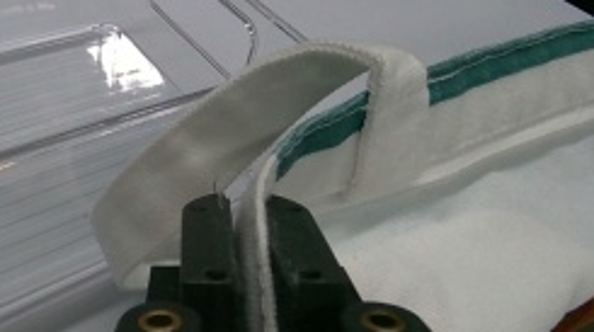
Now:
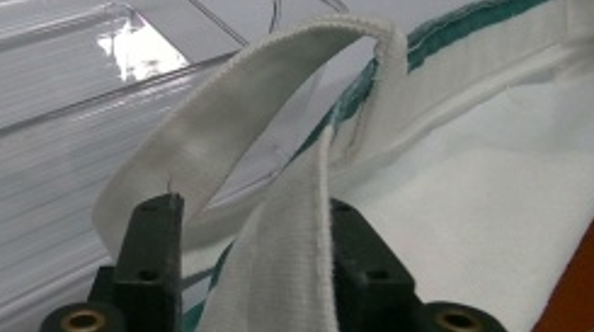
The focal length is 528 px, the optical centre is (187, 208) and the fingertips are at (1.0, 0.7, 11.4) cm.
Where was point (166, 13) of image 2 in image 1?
[151, 37]
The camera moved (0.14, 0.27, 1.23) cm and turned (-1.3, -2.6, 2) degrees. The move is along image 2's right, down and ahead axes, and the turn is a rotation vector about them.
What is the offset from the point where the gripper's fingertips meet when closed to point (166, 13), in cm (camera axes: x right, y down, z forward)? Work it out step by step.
Same point in image 1: (151, 37)
Lens distortion: small, but the parallax is too slight for a reliable depth
Depth by eye: about 30.9 cm
Right of the camera = (x - centre x) * depth / focal length = (166 - 187) * 30.9 / 528 = -1.2 cm
Down from the camera = (y - centre y) * depth / focal length = (13 - 208) * 30.9 / 528 = -11.4 cm
From the fingertips = (right, down, depth) - fingertips = (-1.2, -11.4, 30.9) - (1.0, 0.7, 11.4) = (-2.2, -12.1, 19.5) cm
Would closing now pinch that exact spot? no
